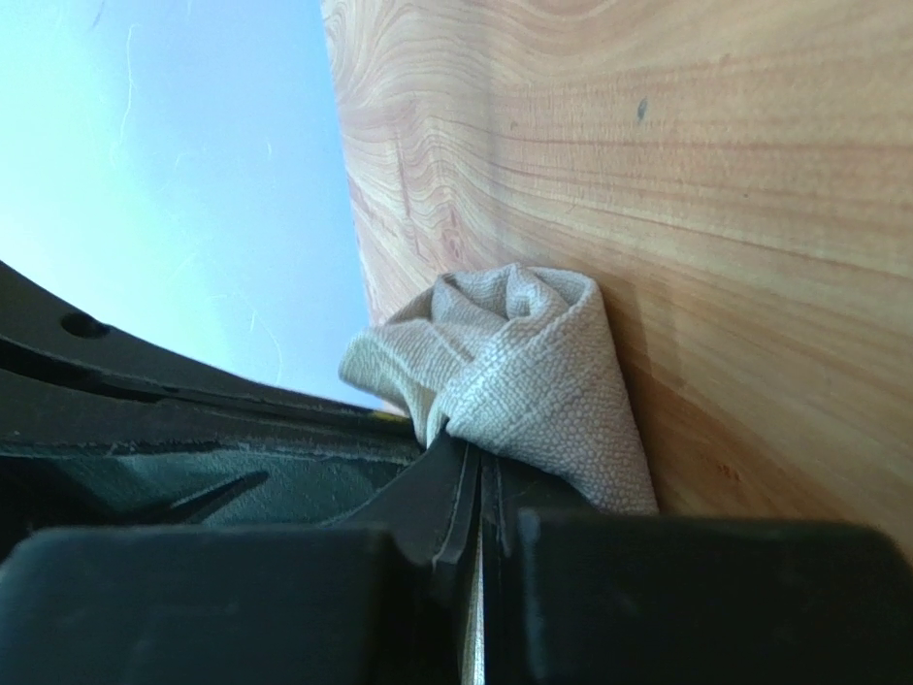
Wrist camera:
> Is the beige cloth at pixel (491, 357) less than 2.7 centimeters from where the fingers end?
nope
